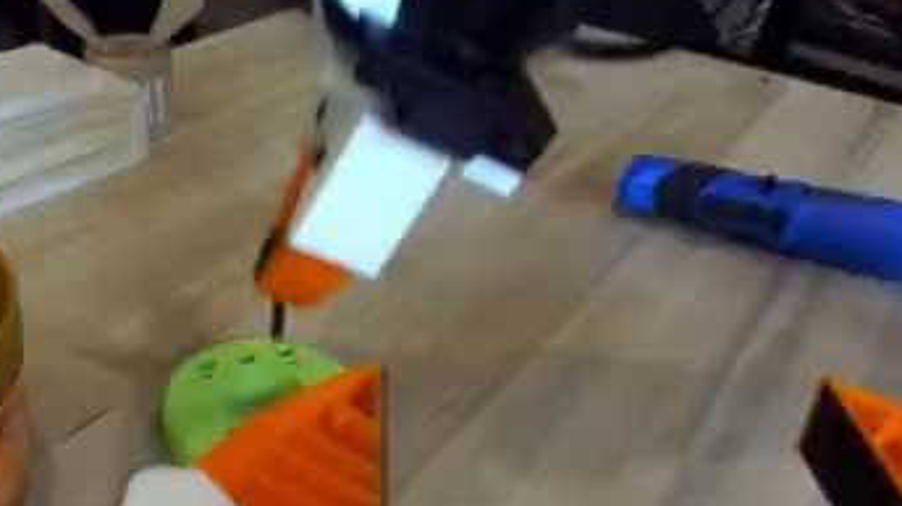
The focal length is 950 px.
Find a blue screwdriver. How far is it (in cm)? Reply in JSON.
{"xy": [879, 237], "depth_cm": 56.7}
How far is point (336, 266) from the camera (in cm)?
32.7
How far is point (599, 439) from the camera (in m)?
0.448
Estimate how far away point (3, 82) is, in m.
0.608
